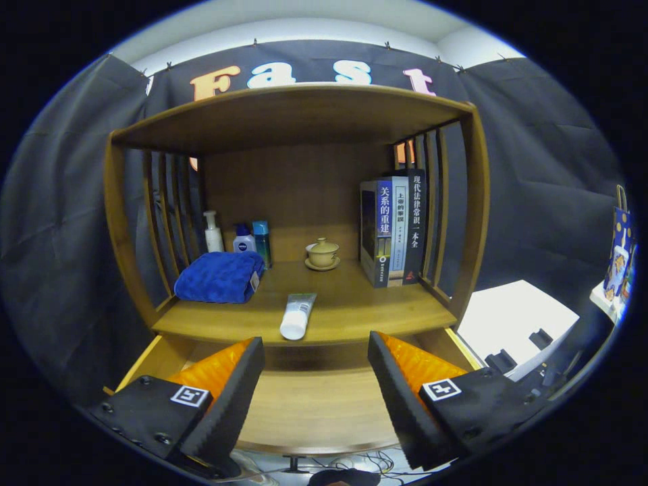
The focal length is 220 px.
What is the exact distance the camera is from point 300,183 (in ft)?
1.884

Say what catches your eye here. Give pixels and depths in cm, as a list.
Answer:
- folded blue towel (220, 277): 38.7 cm
- white tube (298, 315): 31.6 cm
- countertop (348, 311): 35.2 cm
- wooden drawer (309, 404): 25.4 cm
- saucer (322, 266): 54.2 cm

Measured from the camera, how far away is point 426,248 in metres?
0.419

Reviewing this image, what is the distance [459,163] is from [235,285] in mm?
1001

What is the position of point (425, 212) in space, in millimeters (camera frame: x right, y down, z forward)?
(203, -70, 406)

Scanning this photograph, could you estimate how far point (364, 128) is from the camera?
0.405 m

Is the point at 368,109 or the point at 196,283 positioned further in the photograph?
the point at 196,283

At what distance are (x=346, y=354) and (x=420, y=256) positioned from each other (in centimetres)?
27.0

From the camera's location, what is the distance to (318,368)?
1.104ft

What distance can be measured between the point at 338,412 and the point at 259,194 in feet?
1.939

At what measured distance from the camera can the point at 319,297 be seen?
1.337 ft

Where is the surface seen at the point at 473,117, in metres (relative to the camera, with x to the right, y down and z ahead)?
(0.218, -0.210, 0.210)

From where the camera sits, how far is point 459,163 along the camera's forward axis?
31.02 inches

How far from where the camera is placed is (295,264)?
60.0 centimetres

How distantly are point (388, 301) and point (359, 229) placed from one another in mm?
291

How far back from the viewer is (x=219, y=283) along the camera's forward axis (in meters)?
0.373

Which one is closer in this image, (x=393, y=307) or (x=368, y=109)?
(x=368, y=109)

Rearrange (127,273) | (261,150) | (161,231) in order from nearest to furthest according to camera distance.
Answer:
(127,273) → (161,231) → (261,150)
